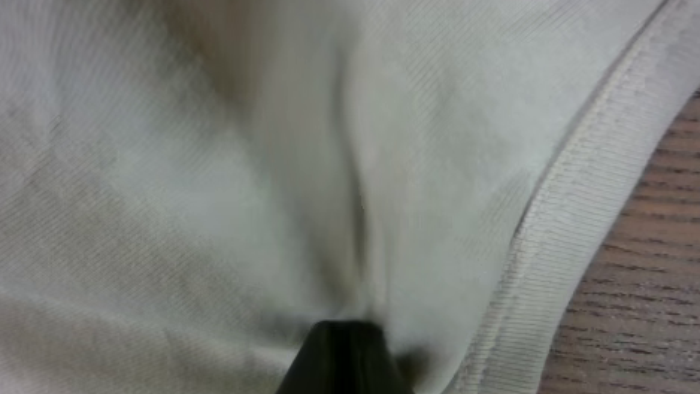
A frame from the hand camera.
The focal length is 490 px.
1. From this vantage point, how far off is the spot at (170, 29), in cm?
8.0 cm.
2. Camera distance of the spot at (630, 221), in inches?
3.2 in.
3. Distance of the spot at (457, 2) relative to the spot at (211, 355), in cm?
8.5 cm.
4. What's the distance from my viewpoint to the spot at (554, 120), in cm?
8.0 cm.
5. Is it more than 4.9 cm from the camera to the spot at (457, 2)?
Yes.
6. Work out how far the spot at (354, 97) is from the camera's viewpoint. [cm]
8.4 cm.
